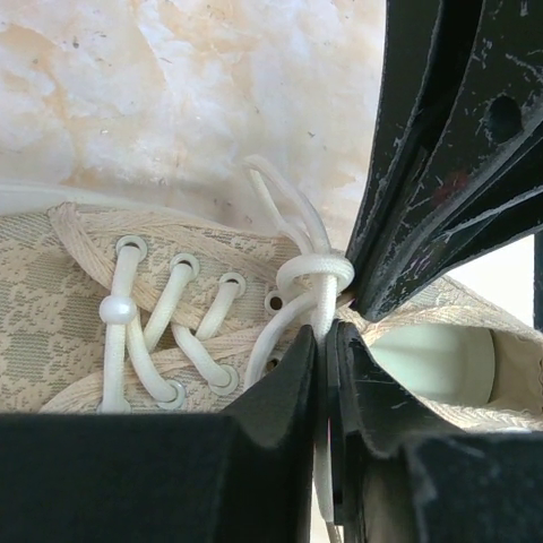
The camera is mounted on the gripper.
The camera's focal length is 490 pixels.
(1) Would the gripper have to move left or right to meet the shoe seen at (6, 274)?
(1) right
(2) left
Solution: (2)
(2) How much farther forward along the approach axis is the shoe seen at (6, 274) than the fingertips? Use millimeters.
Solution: 5 mm
